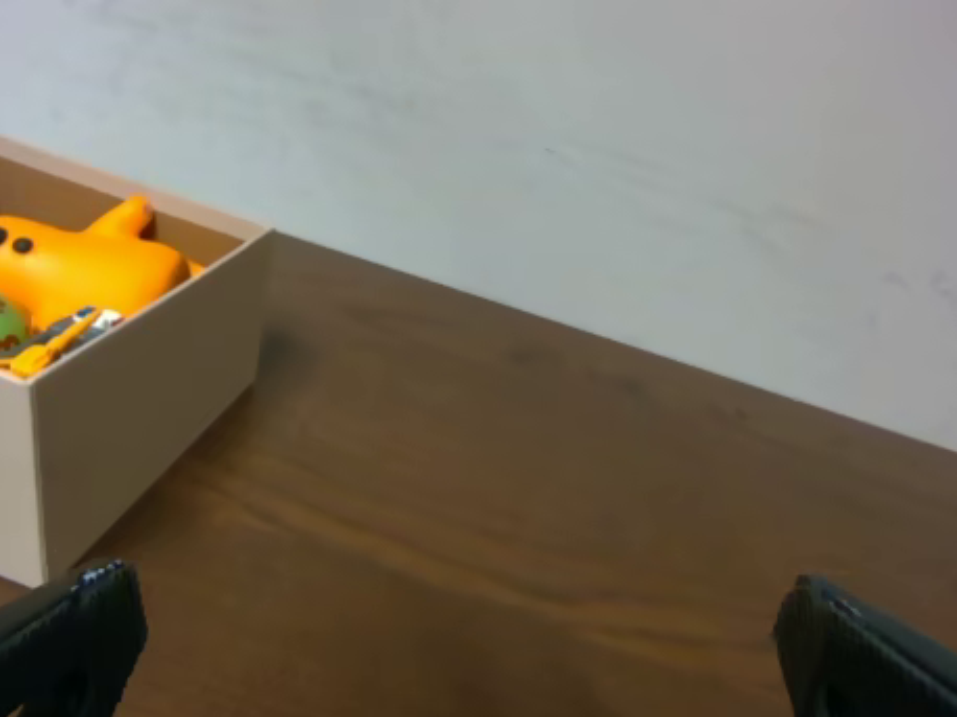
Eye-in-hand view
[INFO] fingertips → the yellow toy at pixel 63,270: 12.6 in
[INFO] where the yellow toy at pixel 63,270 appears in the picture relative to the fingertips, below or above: above
